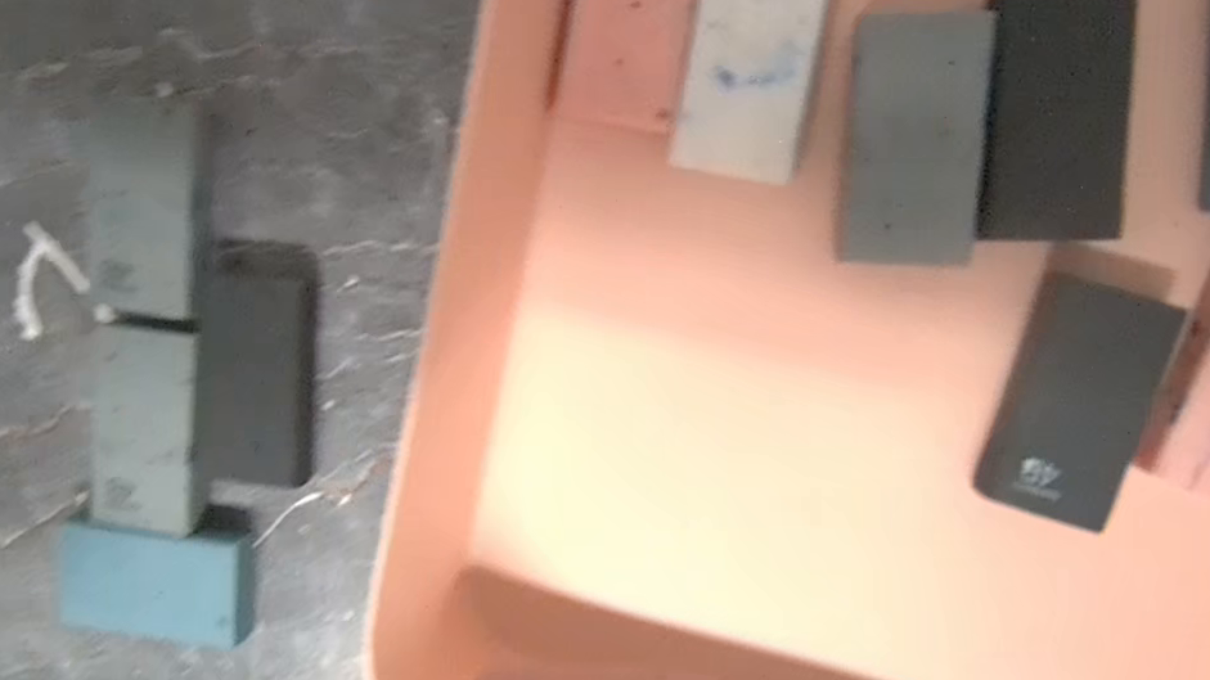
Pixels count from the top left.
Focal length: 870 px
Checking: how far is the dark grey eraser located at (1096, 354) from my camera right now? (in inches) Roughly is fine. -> 7
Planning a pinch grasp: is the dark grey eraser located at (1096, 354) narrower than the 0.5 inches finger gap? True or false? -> False.
